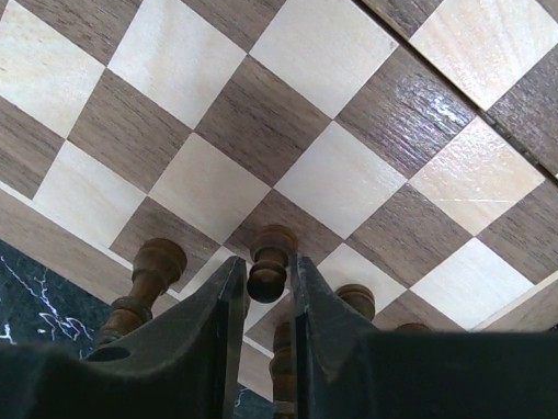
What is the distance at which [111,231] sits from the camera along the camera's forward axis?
170 mm

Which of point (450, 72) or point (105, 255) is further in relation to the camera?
point (105, 255)

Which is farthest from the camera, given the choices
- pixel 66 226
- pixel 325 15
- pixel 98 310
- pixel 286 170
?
pixel 98 310

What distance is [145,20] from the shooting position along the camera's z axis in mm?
131

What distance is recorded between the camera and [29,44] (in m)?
0.139

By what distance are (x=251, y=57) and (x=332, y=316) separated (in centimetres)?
7.7

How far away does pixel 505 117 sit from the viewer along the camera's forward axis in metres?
0.133

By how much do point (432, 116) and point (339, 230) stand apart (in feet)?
0.156

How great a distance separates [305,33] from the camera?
12.8 cm

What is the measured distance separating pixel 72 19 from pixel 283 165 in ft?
0.238

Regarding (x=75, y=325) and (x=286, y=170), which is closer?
(x=286, y=170)

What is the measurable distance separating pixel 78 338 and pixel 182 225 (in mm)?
114

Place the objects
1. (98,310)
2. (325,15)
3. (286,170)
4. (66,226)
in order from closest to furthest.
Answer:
(325,15) < (286,170) < (66,226) < (98,310)

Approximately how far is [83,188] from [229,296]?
0.076 m

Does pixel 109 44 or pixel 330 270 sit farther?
pixel 330 270

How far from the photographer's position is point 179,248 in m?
0.169

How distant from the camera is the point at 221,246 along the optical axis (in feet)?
0.550

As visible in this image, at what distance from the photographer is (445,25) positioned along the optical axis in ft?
0.404

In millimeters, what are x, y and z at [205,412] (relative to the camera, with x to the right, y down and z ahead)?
(-14, 39, 92)

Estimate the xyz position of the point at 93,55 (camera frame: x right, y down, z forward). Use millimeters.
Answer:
(-53, -45, 138)

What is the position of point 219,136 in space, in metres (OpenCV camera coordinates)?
(-0.018, -0.022, 0.146)

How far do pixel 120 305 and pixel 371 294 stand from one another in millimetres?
85

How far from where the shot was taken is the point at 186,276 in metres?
0.177
